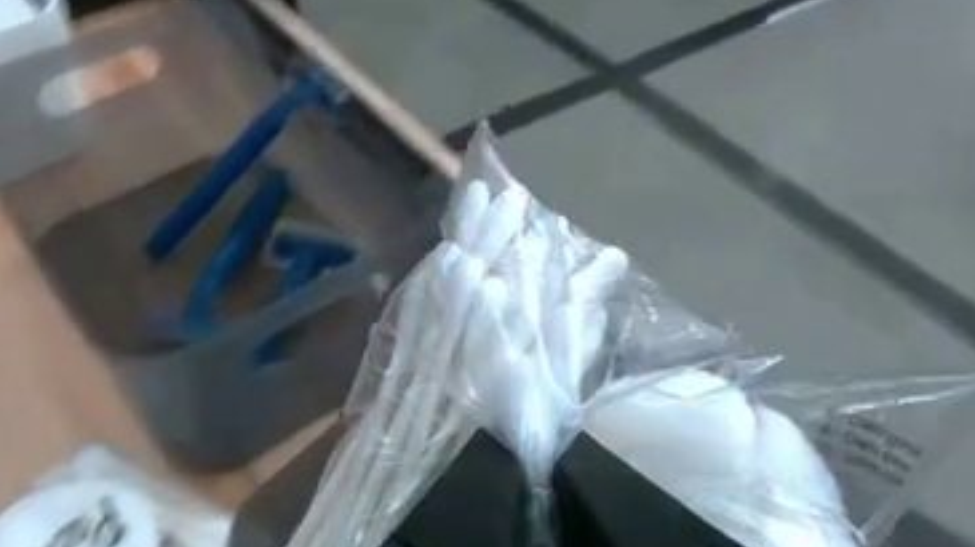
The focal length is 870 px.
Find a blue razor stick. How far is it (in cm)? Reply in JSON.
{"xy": [311, 92], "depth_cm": 39.4}
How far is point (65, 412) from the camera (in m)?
0.354
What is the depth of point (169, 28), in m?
0.403
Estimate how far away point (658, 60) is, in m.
2.034
